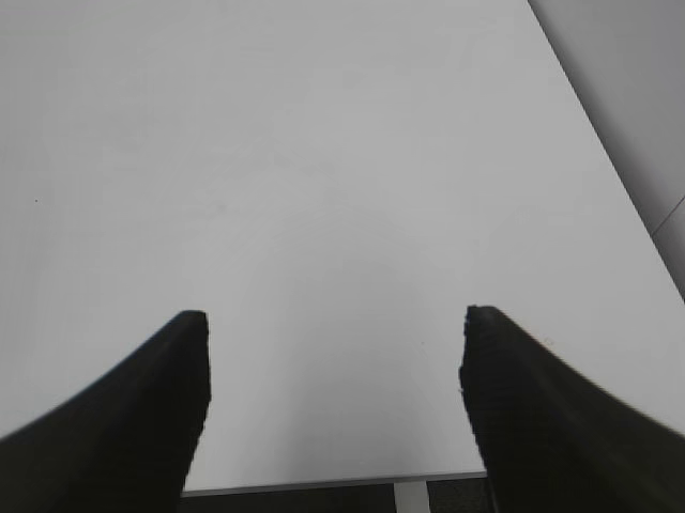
[request] If I'm looking through this camera, how far away is the spot at 167,174? In inches, please. A rough figure will do.
[reply] Maybe 18 inches.
[request] If I'm looking through this camera, how far away is the spot at 668,367? In inches, please. A rough figure will do.
[reply] Maybe 15 inches.
[request] If I'm looking through this camera, how far away is the spot at 241,255? In inches, please. A rough figure will do.
[reply] Maybe 16 inches.
[request] If I'm looking through this camera, how far away is the spot at 134,206? In inches, please. A rough figure will do.
[reply] Maybe 17 inches.
[request] If I'm looking through this camera, how far away is the spot at 169,273? In inches, please. A rough figure will do.
[reply] Maybe 16 inches.
[request] If I'm looking through this camera, how far away is the spot at 316,445? In inches, please. A rough figure will do.
[reply] Maybe 13 inches.
[request] How far away from the viewer does the spot at 237,467 sit? In inches, please. A rough figure will do.
[reply] The spot at 237,467 sits about 13 inches away.
